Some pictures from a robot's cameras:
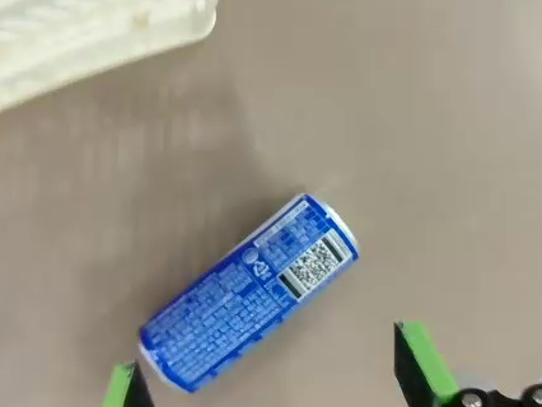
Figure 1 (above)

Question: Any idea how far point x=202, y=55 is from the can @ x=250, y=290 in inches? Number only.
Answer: 5.5

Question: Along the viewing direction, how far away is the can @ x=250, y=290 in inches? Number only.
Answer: 9.6

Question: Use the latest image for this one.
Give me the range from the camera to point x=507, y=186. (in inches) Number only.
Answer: 13.2

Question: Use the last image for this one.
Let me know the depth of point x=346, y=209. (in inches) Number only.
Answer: 11.8

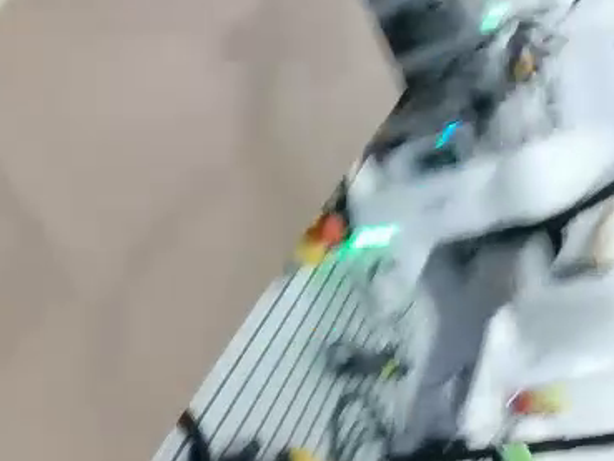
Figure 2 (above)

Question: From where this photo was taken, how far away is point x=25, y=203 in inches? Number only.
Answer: 17.7

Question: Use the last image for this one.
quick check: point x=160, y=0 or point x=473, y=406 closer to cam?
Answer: point x=160, y=0

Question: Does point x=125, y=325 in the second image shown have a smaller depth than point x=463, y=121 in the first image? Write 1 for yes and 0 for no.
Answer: 0

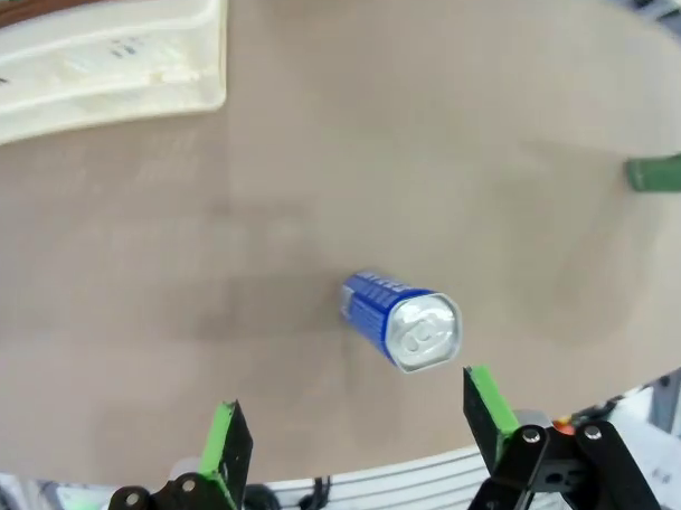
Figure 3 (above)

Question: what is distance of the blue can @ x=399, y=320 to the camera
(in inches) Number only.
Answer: 9.2

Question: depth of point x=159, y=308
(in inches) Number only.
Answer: 12.2

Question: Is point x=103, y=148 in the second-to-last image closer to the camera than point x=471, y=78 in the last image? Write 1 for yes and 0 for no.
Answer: 0

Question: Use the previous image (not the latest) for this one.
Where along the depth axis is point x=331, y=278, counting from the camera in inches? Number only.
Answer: 41.4

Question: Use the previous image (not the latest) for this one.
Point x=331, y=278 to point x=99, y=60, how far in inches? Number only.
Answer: 24.1

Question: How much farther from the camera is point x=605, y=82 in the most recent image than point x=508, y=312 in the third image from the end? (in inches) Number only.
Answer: 4.1

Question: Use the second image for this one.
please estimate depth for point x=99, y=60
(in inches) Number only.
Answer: 21.8

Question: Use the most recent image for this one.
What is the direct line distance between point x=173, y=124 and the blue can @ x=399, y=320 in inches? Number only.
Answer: 9.4

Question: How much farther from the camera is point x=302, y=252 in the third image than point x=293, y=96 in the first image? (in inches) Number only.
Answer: 2.6

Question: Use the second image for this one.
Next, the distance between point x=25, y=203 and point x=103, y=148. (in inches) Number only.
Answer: 4.3

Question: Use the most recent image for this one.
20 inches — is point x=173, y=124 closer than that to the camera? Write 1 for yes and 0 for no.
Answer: 1

